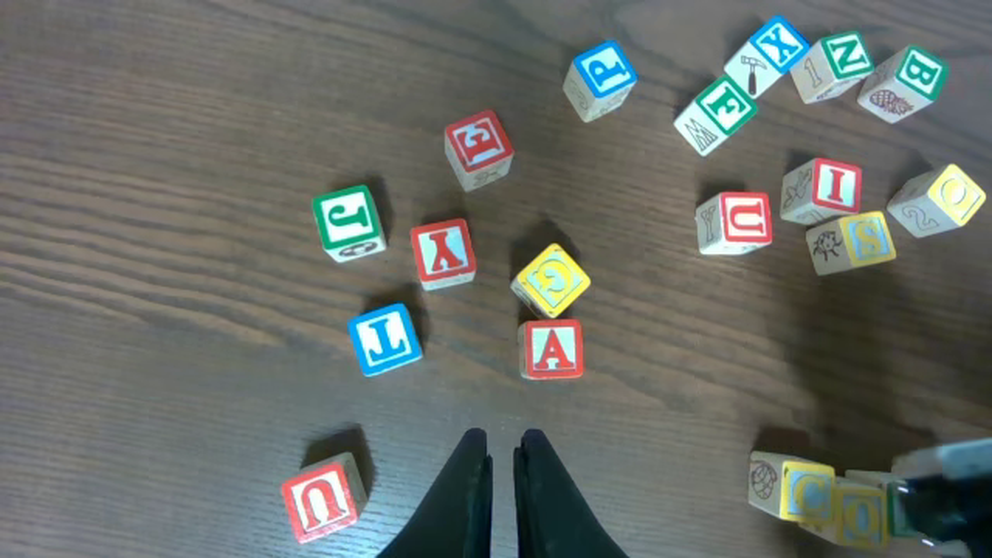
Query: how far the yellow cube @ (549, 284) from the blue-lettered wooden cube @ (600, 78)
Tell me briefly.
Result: I'd say 12.6 cm.
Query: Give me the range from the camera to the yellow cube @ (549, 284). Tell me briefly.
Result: It's 26.8 cm away.
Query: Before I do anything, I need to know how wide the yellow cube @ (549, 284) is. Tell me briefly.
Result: The yellow cube @ (549, 284): about 3.3 cm.
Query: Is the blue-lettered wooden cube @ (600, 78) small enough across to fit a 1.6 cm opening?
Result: No.
